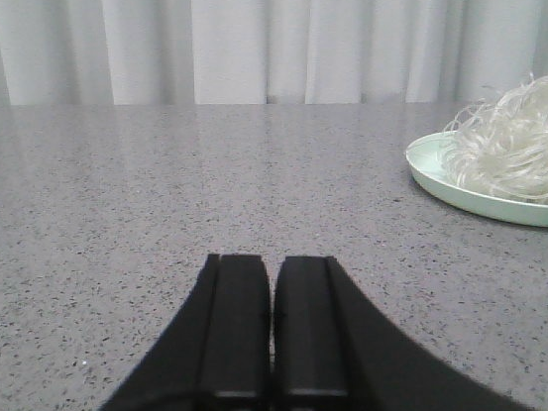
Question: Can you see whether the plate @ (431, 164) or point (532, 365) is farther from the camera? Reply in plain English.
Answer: Ranking the plate @ (431, 164) and point (532, 365) by depth, the farther comes out as the plate @ (431, 164).

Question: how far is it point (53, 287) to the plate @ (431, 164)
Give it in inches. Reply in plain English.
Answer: The Euclidean distance from point (53, 287) to the plate @ (431, 164) measures 12.7 inches.

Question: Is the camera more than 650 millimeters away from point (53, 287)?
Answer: no

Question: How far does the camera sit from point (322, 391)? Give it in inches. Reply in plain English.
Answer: The distance from the camera to point (322, 391) is 3.1 inches.

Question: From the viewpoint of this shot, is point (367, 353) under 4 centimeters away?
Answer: no

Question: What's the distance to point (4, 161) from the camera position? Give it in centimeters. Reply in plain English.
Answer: The distance from the camera to point (4, 161) is 49.2 centimeters.

